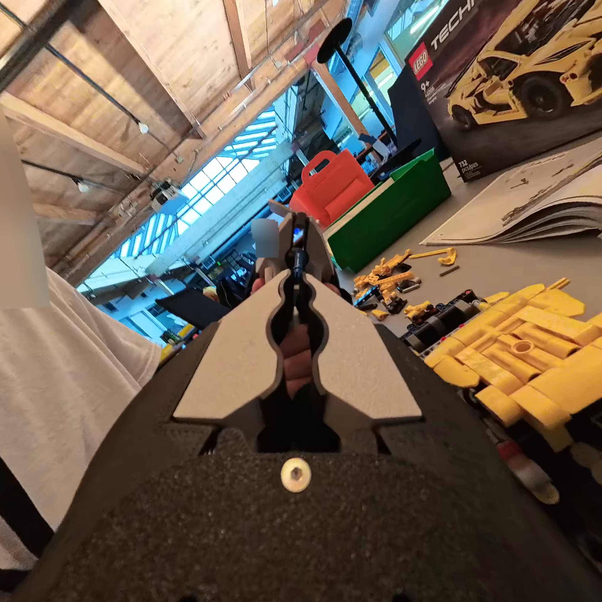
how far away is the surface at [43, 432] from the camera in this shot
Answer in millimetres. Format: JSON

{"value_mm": 250}

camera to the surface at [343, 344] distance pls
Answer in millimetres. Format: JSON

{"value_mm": 86}

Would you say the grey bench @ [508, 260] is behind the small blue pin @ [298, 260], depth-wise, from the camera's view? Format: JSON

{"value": true}

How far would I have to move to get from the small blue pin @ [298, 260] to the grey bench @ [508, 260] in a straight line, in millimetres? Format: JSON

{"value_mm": 239}

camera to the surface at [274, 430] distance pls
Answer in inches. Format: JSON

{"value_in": 7.4}

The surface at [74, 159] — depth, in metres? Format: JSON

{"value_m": 3.353}

